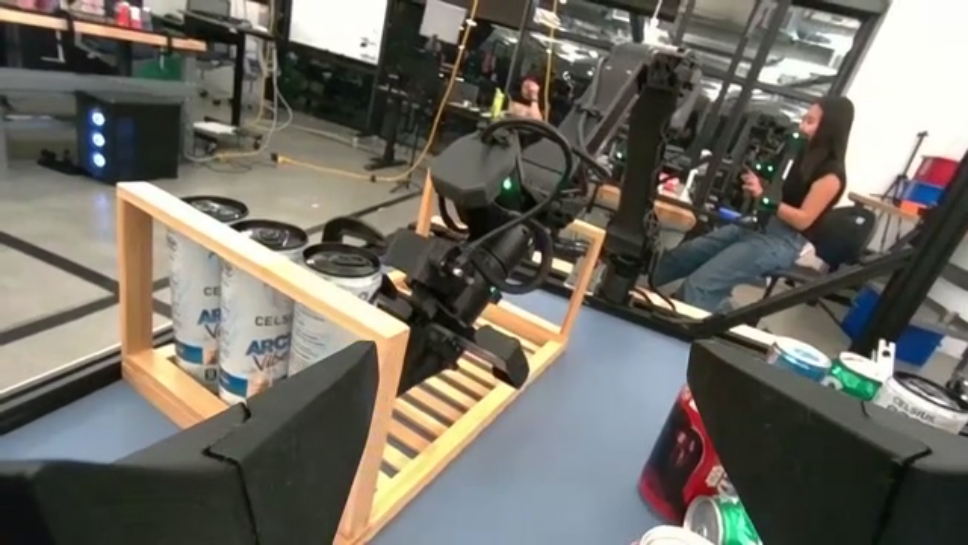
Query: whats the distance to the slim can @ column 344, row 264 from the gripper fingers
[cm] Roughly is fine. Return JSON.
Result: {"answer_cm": 26}
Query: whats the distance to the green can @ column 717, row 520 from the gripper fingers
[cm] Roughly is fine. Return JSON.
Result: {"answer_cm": 34}
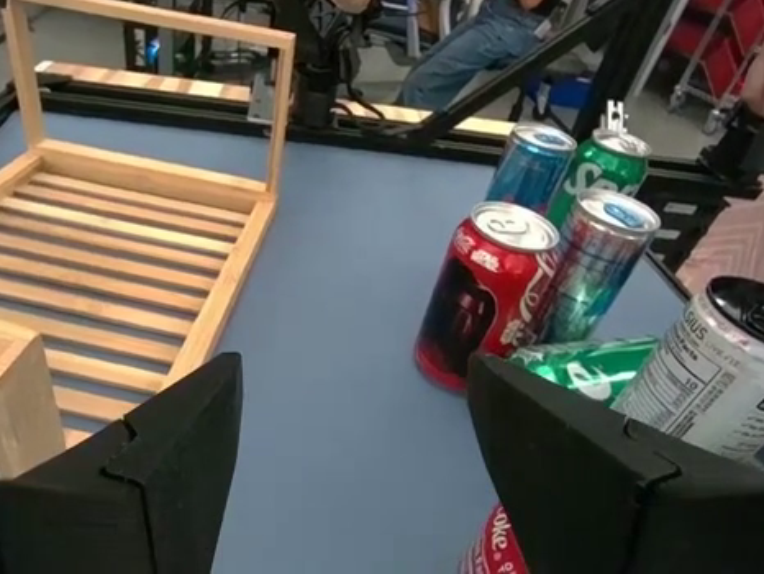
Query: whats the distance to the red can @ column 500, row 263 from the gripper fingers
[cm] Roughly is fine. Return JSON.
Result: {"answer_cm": 23}
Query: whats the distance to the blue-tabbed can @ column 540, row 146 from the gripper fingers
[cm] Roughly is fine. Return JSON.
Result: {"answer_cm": 37}
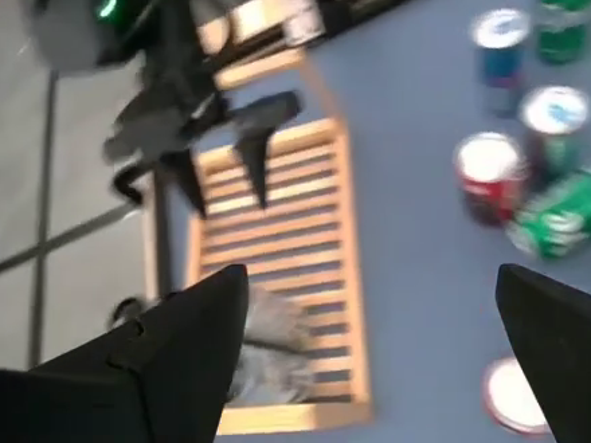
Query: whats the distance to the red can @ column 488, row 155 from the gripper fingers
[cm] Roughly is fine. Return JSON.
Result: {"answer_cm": 34}
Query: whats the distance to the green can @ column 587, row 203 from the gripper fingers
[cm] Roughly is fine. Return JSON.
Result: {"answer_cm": 40}
